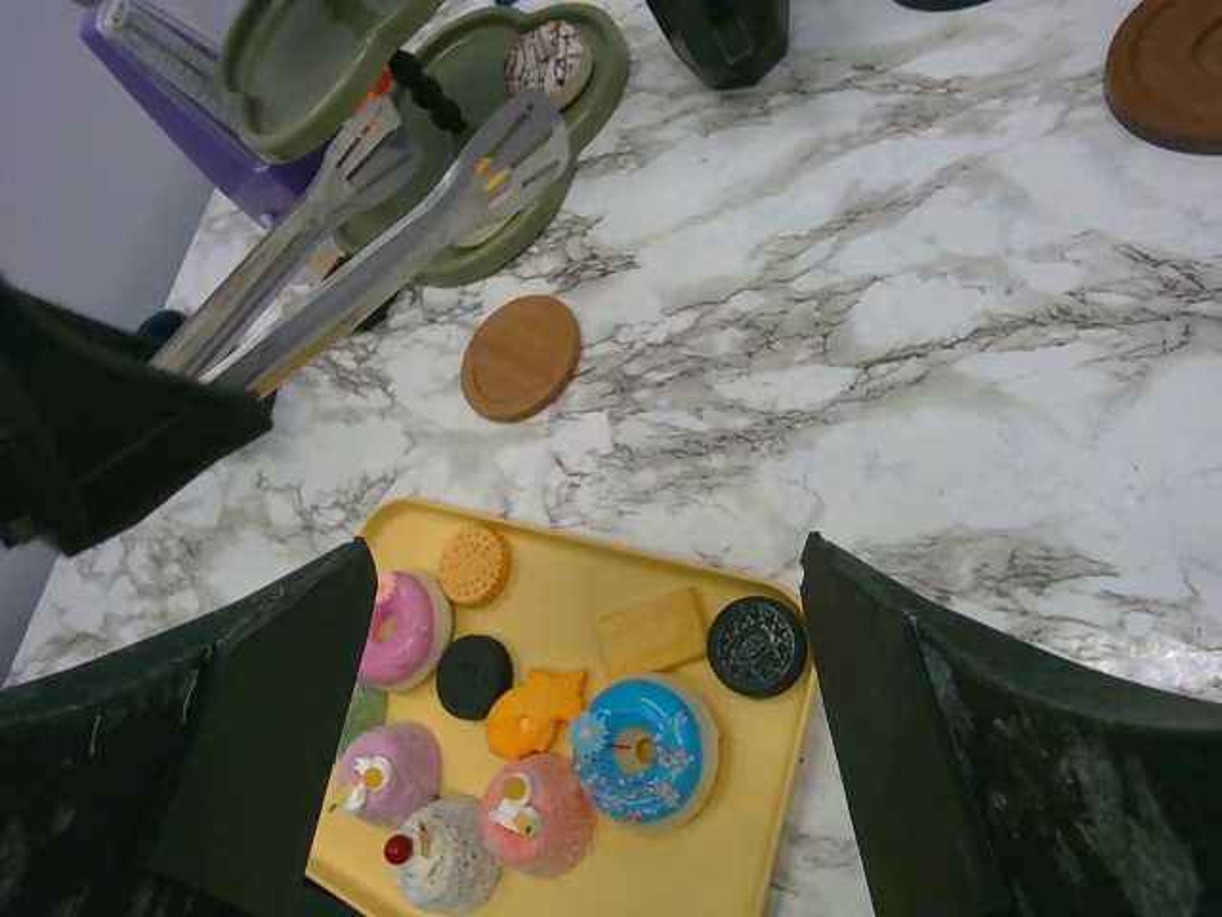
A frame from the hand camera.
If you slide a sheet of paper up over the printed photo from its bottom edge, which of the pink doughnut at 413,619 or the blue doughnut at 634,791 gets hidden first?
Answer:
the blue doughnut
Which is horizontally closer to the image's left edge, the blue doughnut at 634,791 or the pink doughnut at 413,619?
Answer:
the pink doughnut
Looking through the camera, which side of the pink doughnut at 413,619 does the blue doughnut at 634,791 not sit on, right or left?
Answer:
left
